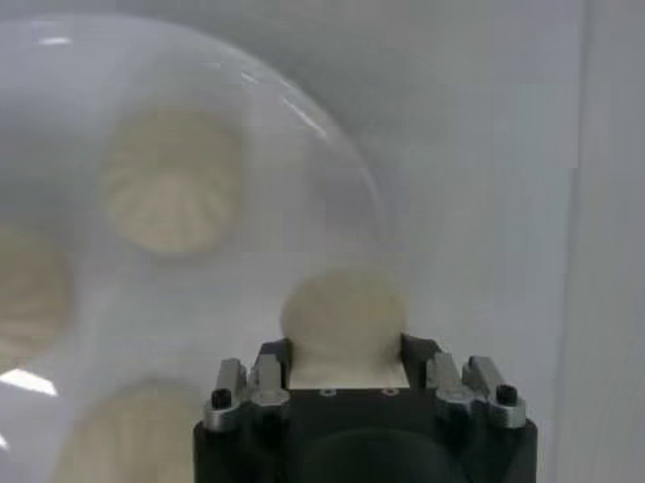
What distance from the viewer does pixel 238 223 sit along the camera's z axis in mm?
273

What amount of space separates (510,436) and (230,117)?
8.65 inches

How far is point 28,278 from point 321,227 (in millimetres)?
167

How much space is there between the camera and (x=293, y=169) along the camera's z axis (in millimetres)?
276

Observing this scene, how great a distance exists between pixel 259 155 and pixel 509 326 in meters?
0.25

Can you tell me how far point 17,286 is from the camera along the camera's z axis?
0.23 m

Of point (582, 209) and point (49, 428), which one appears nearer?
point (49, 428)

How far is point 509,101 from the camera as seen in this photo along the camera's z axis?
349mm

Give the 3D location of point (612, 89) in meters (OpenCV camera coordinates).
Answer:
(0.258, -0.135, 0.380)

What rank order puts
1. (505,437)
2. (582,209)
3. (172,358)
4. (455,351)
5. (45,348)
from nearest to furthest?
1. (505,437)
2. (45,348)
3. (172,358)
4. (455,351)
5. (582,209)

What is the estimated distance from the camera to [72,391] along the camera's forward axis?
244mm

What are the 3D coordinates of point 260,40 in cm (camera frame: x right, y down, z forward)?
(-4.0, -12.9, 28.0)

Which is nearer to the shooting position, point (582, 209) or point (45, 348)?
point (45, 348)

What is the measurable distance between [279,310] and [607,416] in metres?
0.33

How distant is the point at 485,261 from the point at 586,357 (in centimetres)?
14.1

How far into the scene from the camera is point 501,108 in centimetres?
34.7

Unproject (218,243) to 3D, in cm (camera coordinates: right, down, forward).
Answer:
(-6.4, 0.1, 26.9)

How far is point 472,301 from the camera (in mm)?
344

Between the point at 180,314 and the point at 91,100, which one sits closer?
the point at 91,100

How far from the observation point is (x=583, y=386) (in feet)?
1.25

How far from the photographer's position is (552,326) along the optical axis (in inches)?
14.81

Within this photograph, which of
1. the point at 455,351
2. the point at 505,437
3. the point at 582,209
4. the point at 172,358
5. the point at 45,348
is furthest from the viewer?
the point at 582,209

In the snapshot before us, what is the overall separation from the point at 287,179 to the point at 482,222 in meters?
0.17
